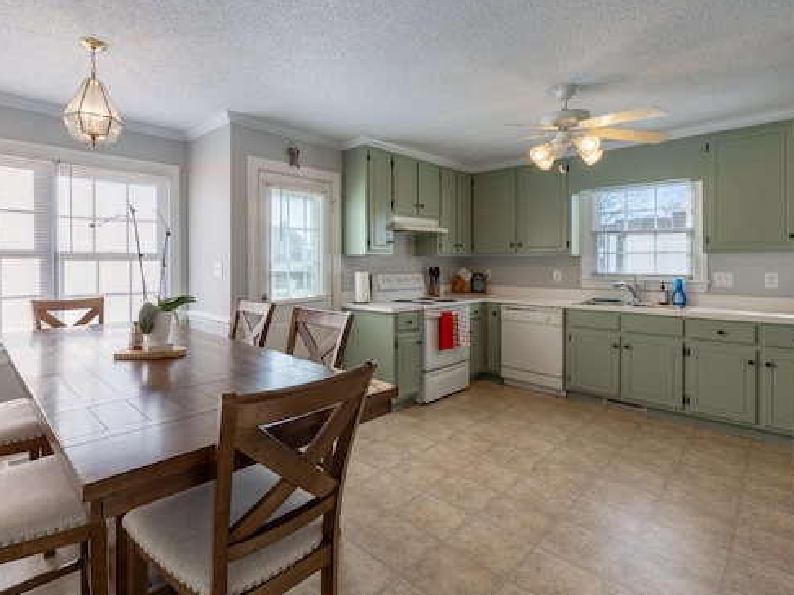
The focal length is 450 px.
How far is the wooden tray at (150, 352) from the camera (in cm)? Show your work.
Endpoints: (113, 356), (186, 350)
Physical span ≈ 32.5 cm
Span in the image = √((186 − 113)² + (356 − 350)²) = 73 px
Distance from the camera = focal length × physical span ÷ span in the image = 450 × 32.5 ÷ 73 = 200.3 cm
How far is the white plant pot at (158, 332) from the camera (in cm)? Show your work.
Endpoints: (160, 311), (157, 352)
Physical span ≈ 18.7 cm
Span in the image = √((160 − 157)² + (352 − 311)²) = 41 px
Distance from the camera = focal length × physical span ÷ span in the image = 450 × 18.7 ÷ 41 = 205.2 cm
